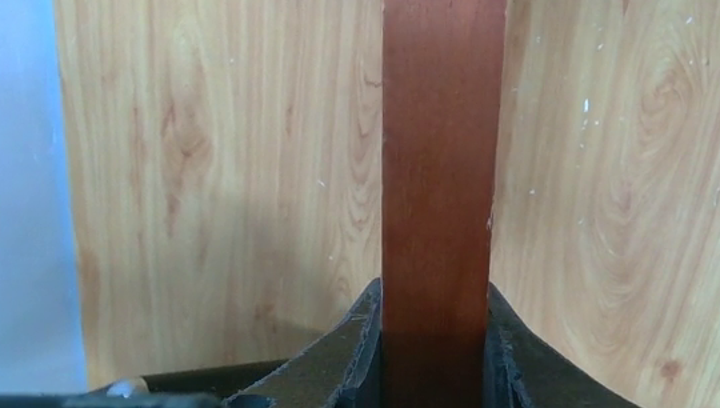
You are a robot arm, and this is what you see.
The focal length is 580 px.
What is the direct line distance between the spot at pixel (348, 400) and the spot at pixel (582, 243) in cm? about 35.7cm
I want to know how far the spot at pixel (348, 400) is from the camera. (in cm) about 7.4cm
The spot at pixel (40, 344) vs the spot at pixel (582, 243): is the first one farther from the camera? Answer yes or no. yes
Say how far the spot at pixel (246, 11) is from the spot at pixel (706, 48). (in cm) about 34.1cm
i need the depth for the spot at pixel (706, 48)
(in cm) about 32.8cm
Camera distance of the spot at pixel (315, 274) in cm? about 51.2cm
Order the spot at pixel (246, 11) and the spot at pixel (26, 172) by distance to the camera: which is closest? the spot at pixel (246, 11)
